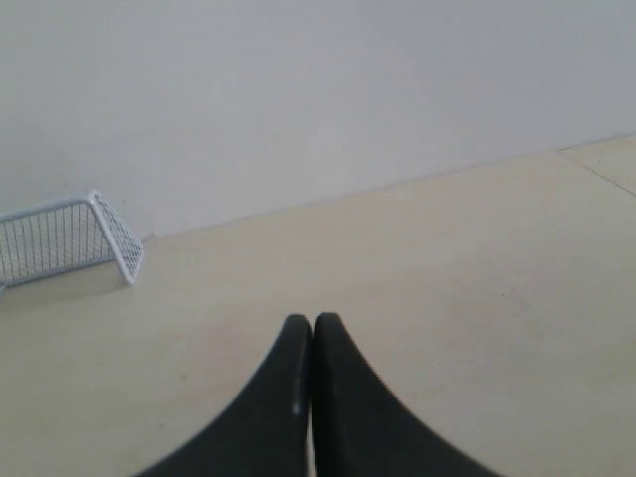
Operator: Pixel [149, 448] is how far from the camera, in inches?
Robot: 14.4 in.
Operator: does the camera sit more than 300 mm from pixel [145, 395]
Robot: Yes.
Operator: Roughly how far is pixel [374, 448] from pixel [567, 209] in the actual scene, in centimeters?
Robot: 55.7 cm.
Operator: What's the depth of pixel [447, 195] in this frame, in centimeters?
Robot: 64.0 cm.
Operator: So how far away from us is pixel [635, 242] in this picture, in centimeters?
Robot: 47.0 cm.
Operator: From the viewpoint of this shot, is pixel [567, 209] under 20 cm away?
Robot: No.
